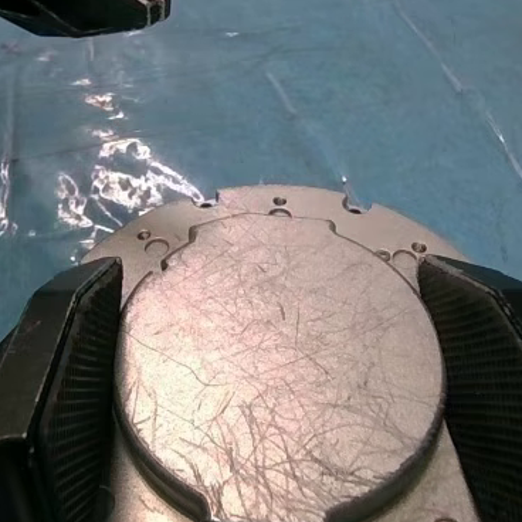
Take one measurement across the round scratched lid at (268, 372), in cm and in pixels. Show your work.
Physical size ≈ 5.0 cm
Opposite edges: (118, 371), (443, 375)
Apparent size = sqrt((443 - 118)^2 + (375 - 371)^2) = 325 px
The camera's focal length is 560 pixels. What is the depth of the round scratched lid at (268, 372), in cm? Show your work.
Depth = focal length * physical size / apparent size = 560 * 5.0 / 325 = 8.6 cm
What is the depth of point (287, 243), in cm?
10.5
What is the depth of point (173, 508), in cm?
7.5
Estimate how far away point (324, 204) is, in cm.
11.8
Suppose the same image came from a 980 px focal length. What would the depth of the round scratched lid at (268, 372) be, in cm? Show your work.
Depth = focal length * physical size / apparent size = 980 * 5.0 / 325 = 15.1 cm
